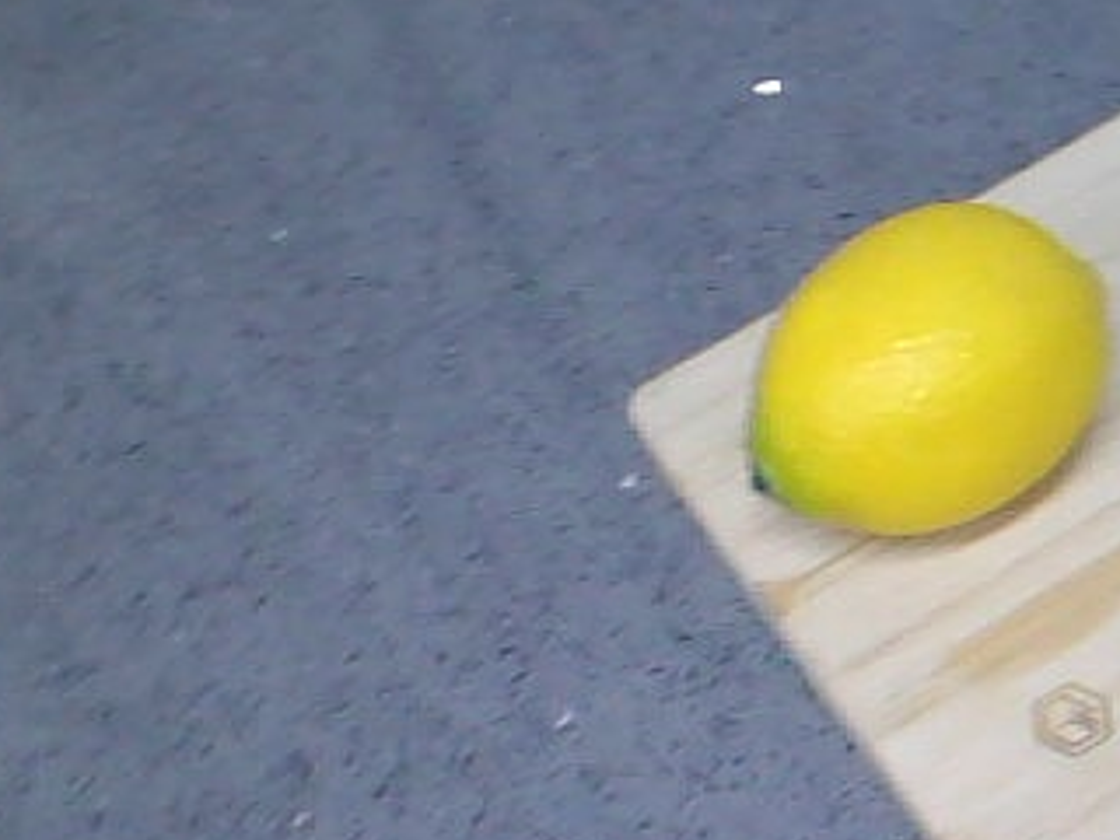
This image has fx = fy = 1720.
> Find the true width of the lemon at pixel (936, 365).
7.0 cm
